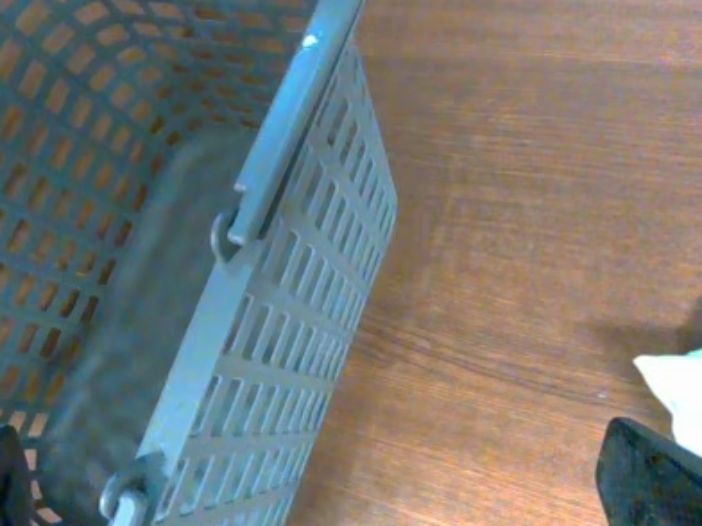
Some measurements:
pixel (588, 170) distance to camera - 45.9 cm.
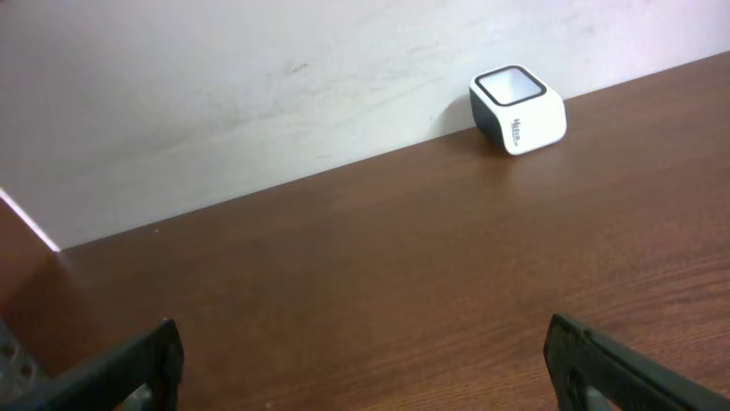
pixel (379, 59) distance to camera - 56.6 cm.
